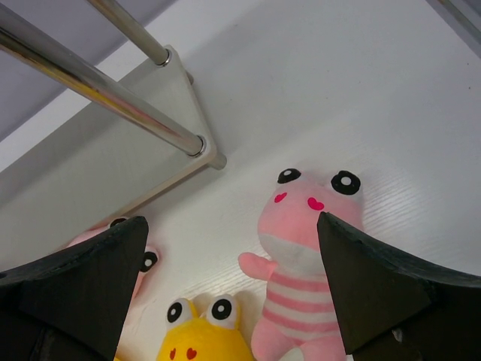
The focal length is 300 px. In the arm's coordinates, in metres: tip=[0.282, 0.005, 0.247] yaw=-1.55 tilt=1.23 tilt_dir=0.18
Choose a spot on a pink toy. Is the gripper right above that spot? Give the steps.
Pink toy: at (297, 319)
Going straight down, the gripper lands at: (301, 247)
Offset right in the image ≈ -0.013 m
Offset up in the image ≈ -0.063 m
Image right, in the arm's axes = (cos(yaw), sin(yaw)) = (cos(-1.55), sin(-1.55)) = (0.021, -1.000)
Image up, in the arm's axes = (-sin(yaw), cos(yaw)) = (1.000, 0.021)
Move = offset right * image right + offset up * image up = -0.013 * (0.021, -1.000) + (-0.063) * (1.000, 0.021) = (-0.063, 0.012) m
Target = tip + move = (0.282, 0.005) + (-0.063, 0.012) = (0.219, 0.017) m
Length of the move = sqrt((-0.063)^2 + 0.012^2) = 0.064 m
Lined up (within 0.02 m)? 0.064 >= 0.02, so no
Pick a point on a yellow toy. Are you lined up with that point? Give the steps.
Yellow toy: at (207, 338)
Going straight down, the gripper lands at: (301, 247)
Offset right in the image ≈ -0.111 m
Offset up in the image ≈ -0.085 m
Image right, in the arm's axes = (cos(yaw), sin(yaw)) = (cos(-1.55), sin(-1.55)) = (0.021, -1.000)
Image up, in the arm's axes = (-sin(yaw), cos(yaw)) = (1.000, 0.021)
Move = offset right * image right + offset up * image up = -0.111 * (0.021, -1.000) + (-0.085) * (1.000, 0.021) = (-0.087, 0.109) m
Target = tip + move = (0.282, 0.005) + (-0.087, 0.109) = (0.195, 0.114) m
Length of the move = sqrt((-0.087)^2 + 0.109^2) = 0.139 m
Lined up (within 0.02 m)? 0.139 >= 0.02, so no
